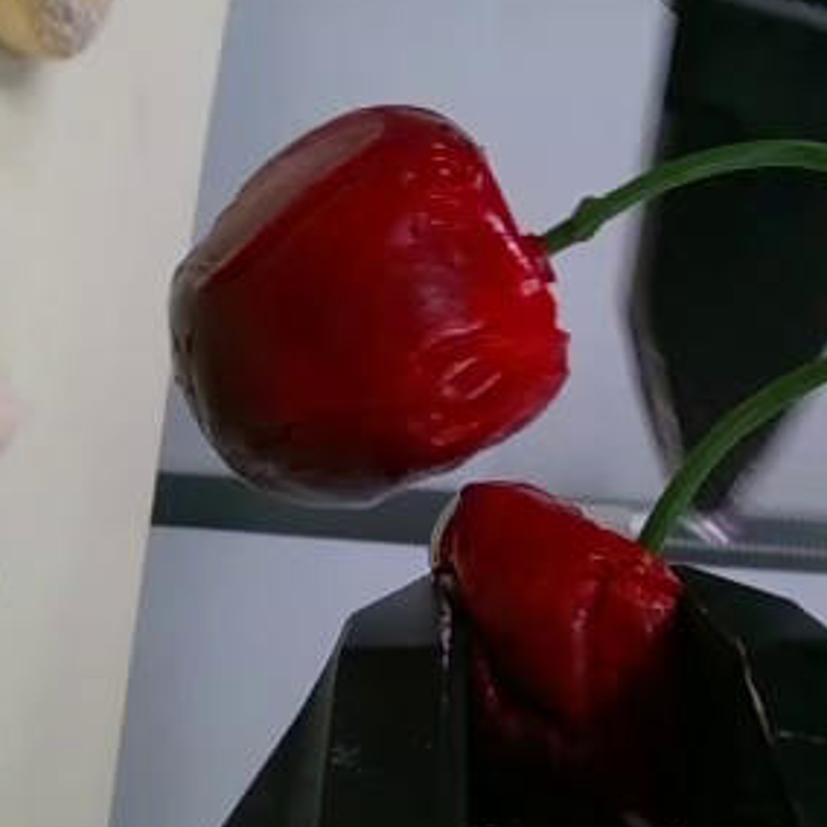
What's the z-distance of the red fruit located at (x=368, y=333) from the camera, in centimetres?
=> 8.5
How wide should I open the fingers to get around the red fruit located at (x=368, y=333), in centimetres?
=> 2.9
